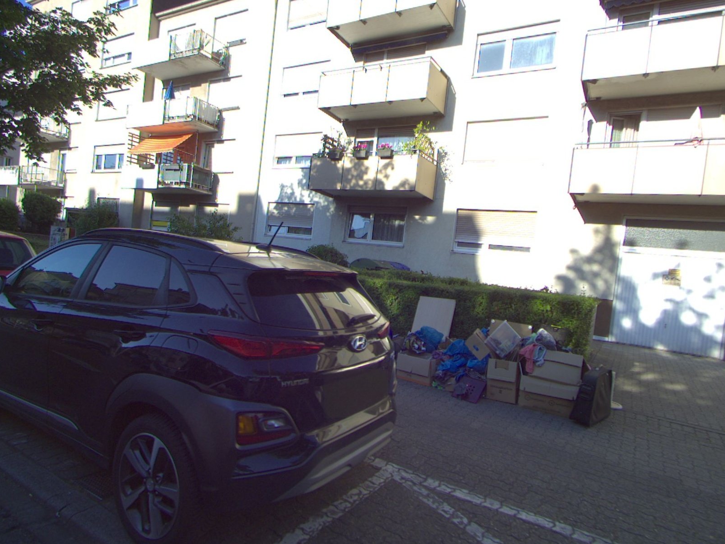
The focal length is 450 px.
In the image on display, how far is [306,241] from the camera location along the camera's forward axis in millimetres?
17572

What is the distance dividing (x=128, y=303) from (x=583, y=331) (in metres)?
5.37

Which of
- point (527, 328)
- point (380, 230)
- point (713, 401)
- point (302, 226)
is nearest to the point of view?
point (527, 328)

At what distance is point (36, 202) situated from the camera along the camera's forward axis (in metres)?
23.9

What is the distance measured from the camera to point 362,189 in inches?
570

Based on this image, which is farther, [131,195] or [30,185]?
[30,185]

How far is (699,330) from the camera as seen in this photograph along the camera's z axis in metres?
11.1

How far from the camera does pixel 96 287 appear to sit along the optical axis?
280 centimetres

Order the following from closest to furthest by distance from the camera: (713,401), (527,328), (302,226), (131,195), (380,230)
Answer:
(527,328) → (713,401) → (380,230) → (302,226) → (131,195)

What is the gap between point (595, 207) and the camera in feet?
40.6

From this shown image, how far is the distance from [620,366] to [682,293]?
4.39m

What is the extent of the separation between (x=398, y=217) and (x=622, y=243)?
7010 millimetres

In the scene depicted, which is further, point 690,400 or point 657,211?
point 657,211

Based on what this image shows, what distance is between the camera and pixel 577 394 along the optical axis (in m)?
5.00

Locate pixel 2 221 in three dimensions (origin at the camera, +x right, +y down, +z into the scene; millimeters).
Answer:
(-17924, -2432, 22377)

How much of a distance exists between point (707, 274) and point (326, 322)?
12.3 metres

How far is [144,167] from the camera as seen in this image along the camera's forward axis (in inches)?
802

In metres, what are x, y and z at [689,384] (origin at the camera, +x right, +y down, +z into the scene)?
(5.54, 1.83, 7.52)

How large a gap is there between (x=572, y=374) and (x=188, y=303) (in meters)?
4.43

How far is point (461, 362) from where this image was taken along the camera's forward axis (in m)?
5.89

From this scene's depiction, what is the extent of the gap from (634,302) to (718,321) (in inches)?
71.9

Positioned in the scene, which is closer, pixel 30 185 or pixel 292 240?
pixel 292 240

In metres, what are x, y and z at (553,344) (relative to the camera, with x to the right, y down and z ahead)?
(2.27, 0.83, 5.29)
